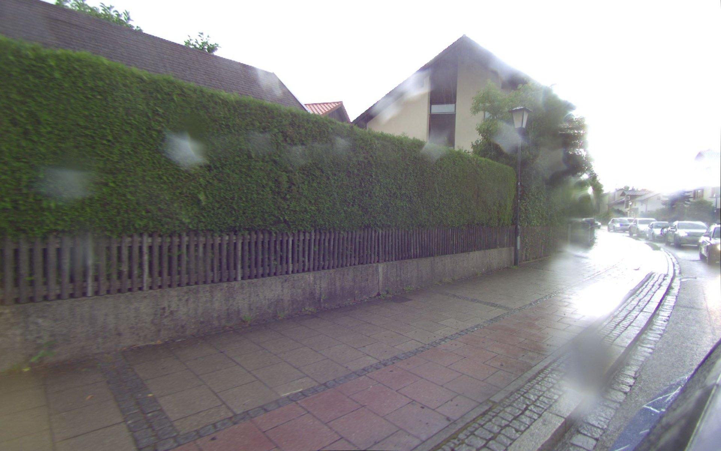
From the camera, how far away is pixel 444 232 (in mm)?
7622

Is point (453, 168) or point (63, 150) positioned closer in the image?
point (63, 150)

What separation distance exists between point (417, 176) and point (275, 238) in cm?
309

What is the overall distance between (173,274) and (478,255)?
21.8 feet

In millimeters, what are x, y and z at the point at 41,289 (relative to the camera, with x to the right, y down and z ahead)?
(-2640, 555, 3129)

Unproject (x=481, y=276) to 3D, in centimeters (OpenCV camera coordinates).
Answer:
(279, 116, 824)

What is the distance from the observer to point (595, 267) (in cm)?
1043

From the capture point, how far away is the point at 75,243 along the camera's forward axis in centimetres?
332

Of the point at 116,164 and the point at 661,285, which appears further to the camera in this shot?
the point at 661,285

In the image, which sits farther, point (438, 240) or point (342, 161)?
point (438, 240)

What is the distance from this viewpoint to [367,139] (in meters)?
5.92

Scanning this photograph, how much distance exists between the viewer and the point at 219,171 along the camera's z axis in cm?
415

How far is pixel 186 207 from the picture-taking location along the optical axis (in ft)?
12.8

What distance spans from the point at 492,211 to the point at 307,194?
5493mm

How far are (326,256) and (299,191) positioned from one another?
1.05m

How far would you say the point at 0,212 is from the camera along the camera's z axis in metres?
2.96

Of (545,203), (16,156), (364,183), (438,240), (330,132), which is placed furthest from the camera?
(545,203)

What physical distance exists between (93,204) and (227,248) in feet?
4.62

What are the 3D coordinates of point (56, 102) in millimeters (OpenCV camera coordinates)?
(-2543, -971, 3163)

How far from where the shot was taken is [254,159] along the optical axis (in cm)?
444

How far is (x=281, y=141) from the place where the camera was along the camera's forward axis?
4721mm

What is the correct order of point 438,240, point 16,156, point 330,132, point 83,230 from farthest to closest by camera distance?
point 438,240
point 330,132
point 83,230
point 16,156

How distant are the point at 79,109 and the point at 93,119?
0.13 m
